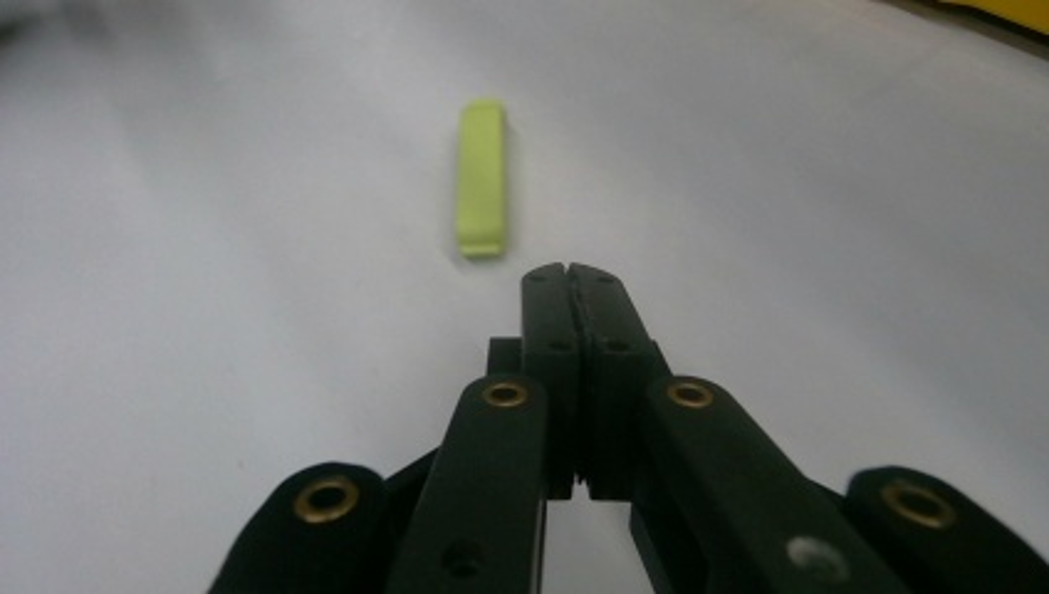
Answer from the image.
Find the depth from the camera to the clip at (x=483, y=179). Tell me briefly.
0.159m or so.
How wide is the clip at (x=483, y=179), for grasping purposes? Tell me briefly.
Best guess: 0.015m.
